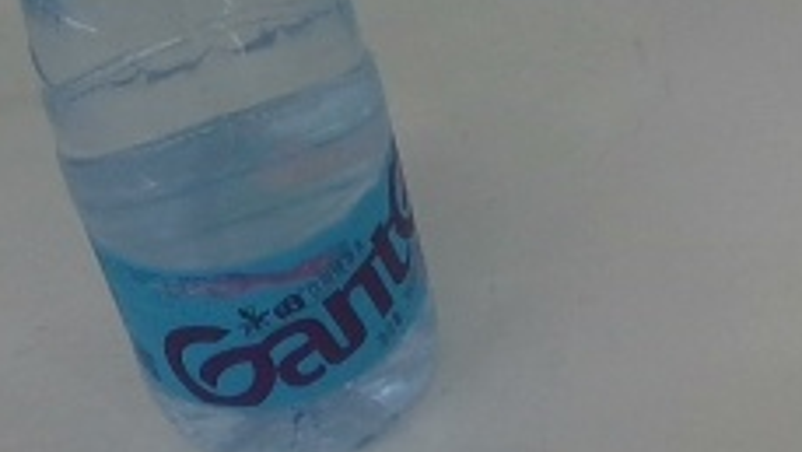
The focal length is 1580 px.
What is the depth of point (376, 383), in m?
0.32
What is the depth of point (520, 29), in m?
0.45
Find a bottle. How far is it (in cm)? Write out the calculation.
Position in the image: (190, 29)
Edge pixels: (47, 112), (352, 10)
Span in the image = sqrt((352 - 47)^2 + (112 - 10)^2) = 322 px
Actual span ≈ 6.0 cm
Depth = focal length * actual span / span in the image = 1580 * 6.0 / 322 = 29.4 cm
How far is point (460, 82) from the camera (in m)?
0.43
